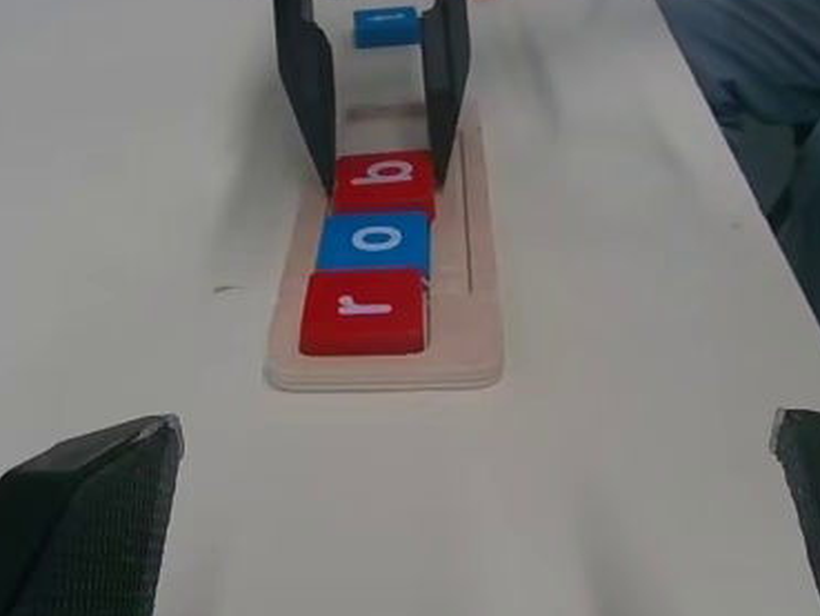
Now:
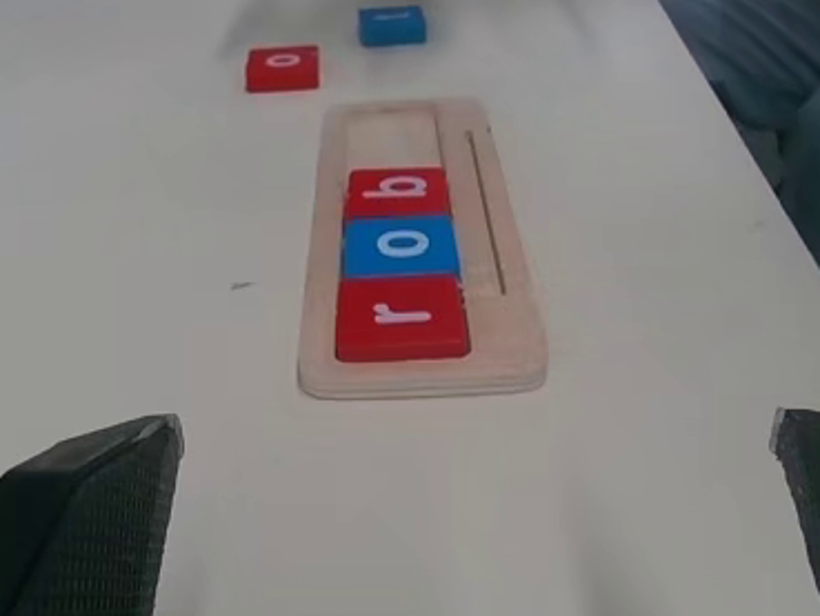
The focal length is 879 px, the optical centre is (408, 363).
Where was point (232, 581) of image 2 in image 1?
[188, 574]
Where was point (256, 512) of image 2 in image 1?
[217, 507]
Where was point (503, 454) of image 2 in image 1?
[460, 451]
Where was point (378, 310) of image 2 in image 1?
[343, 302]
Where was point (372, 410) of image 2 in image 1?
[336, 408]
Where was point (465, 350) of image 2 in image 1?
[424, 345]
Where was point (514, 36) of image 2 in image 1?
[506, 35]
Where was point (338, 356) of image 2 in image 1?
[301, 349]
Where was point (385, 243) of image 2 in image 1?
[359, 238]
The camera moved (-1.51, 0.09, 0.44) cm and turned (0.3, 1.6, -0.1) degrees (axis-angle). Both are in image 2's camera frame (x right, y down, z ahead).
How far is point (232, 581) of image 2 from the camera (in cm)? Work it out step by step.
Match in image 1: (188, 574)
Lens distortion: small
Corrected for the turn = (188, 574) rotated by (-0.3, -1.6, 0.1) degrees = (161, 580)
Shift in x = 161 − 232 = -71 px
Pixels from centre = 161 − 408 = -247 px
Depth = (focal length × move right − pixels from centre × move ahead) / shift = (879 × (-1.51) − (-247) × 0.44) / (-71) = (-1327.29 − (-108.68)) / (-71) = -1218.61 / (-71) = 17.2 cm
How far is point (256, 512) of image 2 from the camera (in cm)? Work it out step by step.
Match in image 1: (217, 507)
Lens distortion: small
Corrected for the turn = (217, 507) rotated by (-0.3, -1.6, 0.1) degrees = (191, 512)
Shift in x = 191 − 256 = -65 px
Pixels from centre = 191 − 408 = -217 px
Depth = (focal length × move right − pixels from centre × move ahead) / shift = (879 × (-1.51) − (-217) × 0.44) / (-65) = (-1327.29 − (-95.48)) / (-65) = -1231.81 / (-65) = 19.0 cm
